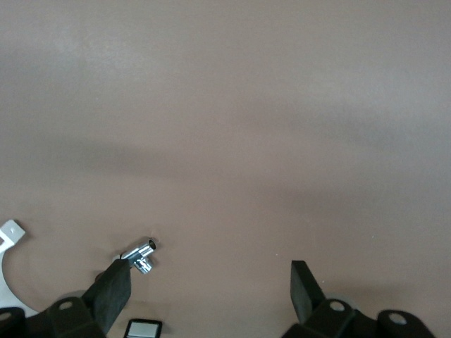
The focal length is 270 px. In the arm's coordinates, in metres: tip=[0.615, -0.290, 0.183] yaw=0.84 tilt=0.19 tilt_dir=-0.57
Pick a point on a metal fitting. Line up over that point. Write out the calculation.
Metal fitting: pixel (141, 254)
Spot straight below the gripper: (214, 181)
Offset right in the picture ≈ -0.100 m
Offset up in the picture ≈ -0.094 m
Picture right, in the arm's axes = (cos(yaw), sin(yaw)) = (cos(0.84), sin(0.84)) = (0.667, 0.745)
Picture up, in the arm's axes = (-sin(yaw), cos(yaw)) = (-0.745, 0.667)
Move = offset right × picture right + offset up × picture up = -0.100 × (0.667, 0.745) + (-0.094) × (-0.745, 0.667) = (0.003, -0.137) m
Target = tip + move = (0.615, -0.290) + (0.003, -0.137) = (0.618, -0.427) m
Length of the move = √(0.003² + (-0.137)²) = 0.137 m
Already lined up (within 0.02 m)? 0.137 ≥ 0.02, so no
